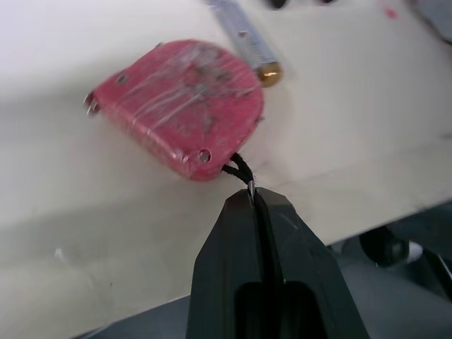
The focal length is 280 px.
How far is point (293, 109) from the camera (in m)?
0.133
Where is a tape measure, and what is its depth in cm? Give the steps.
Pixel: (180, 106)
Endpoints: (135, 62), (244, 142)
Span in pixels = sqrt((244 - 135)**2 + (142 - 62)**2) = 135 px
Real span ~ 5.5 cm
Depth = focal length * real span / span in pixels = 280 * 5.5 / 135 = 11.4 cm
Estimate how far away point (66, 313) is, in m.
0.088
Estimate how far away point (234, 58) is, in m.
0.120
